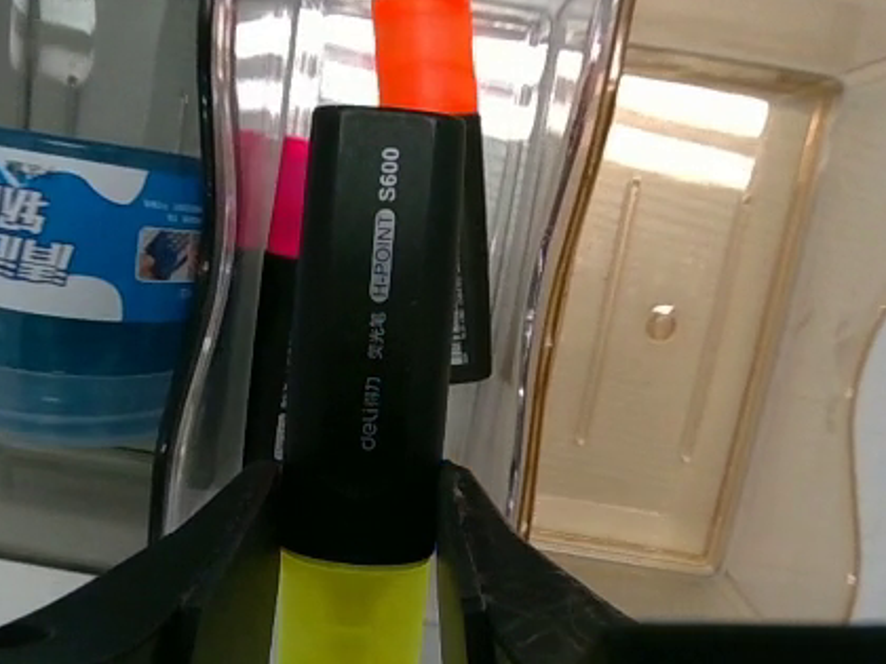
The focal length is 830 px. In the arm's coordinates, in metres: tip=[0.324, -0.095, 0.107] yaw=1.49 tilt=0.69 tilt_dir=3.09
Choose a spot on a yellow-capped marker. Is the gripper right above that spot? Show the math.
Yellow-capped marker: pixel (366, 361)
Going straight down, the gripper lands at: (359, 482)
Offset right in the picture: about 0.001 m
Offset up in the picture: about 0.023 m
Picture right, in the arm's axes = (cos(yaw), sin(yaw)) = (cos(1.49), sin(1.49)) = (0.081, 0.997)
Picture up, in the arm's axes = (-sin(yaw), cos(yaw)) = (-0.997, 0.081)
Move = offset right * picture right + offset up * picture up = 0.001 * (0.081, 0.997) + 0.023 * (-0.997, 0.081) = (-0.023, 0.003) m
Target = tip + move = (0.324, -0.095) + (-0.023, 0.003) = (0.301, -0.092) m
Distance to move = sqrt((-0.023)^2 + 0.003^2) = 0.023 m
Lined up (within 0.02 m)? 0.023 >= 0.02, so no
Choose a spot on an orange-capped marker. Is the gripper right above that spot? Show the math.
Orange-capped marker: pixel (425, 53)
Going straight down, the gripper lands at: (359, 482)
Offset right in the picture: about 0.012 m
Offset up in the picture: about 0.088 m
Picture right, in the arm's axes = (cos(yaw), sin(yaw)) = (cos(1.49), sin(1.49)) = (0.081, 0.997)
Picture up, in the arm's axes = (-sin(yaw), cos(yaw)) = (-0.997, 0.081)
Move = offset right * picture right + offset up * picture up = 0.012 * (0.081, 0.997) + 0.088 * (-0.997, 0.081) = (-0.087, 0.019) m
Target = tip + move = (0.324, -0.095) + (-0.087, 0.019) = (0.237, -0.076) m
Distance to move = sqrt((-0.087)^2 + 0.019^2) = 0.089 m
Lined up (within 0.02 m)? 0.089 >= 0.02, so no
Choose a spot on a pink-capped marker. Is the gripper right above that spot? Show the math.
Pink-capped marker: pixel (283, 192)
Going straight down, the gripper lands at: (359, 482)
Offset right in the picture: about -0.026 m
Offset up in the picture: about 0.053 m
Picture right, in the arm's axes = (cos(yaw), sin(yaw)) = (cos(1.49), sin(1.49)) = (0.081, 0.997)
Picture up, in the arm's axes = (-sin(yaw), cos(yaw)) = (-0.997, 0.081)
Move = offset right * picture right + offset up * picture up = -0.026 * (0.081, 0.997) + 0.053 * (-0.997, 0.081) = (-0.055, -0.022) m
Target = tip + move = (0.324, -0.095) + (-0.055, -0.022) = (0.269, -0.117) m
Distance to move = sqrt((-0.055)^2 + (-0.022)^2) = 0.059 m
Lined up (within 0.02 m)? 0.059 >= 0.02, so no
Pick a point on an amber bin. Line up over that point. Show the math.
Amber bin: pixel (722, 298)
Going straight down, the gripper lands at: (359, 482)
Offset right in the picture: about 0.098 m
Offset up in the picture: about 0.024 m
Picture right, in the arm's axes = (cos(yaw), sin(yaw)) = (cos(1.49), sin(1.49)) = (0.081, 0.997)
Picture up, in the arm's axes = (-sin(yaw), cos(yaw)) = (-0.997, 0.081)
Move = offset right * picture right + offset up * picture up = 0.098 * (0.081, 0.997) + 0.024 * (-0.997, 0.081) = (-0.016, 0.100) m
Target = tip + move = (0.324, -0.095) + (-0.016, 0.100) = (0.308, 0.005) m
Distance to move = sqrt((-0.016)^2 + 0.100^2) = 0.101 m
Lined up before the move (within 0.02 m)? 0.101 >= 0.02, so no
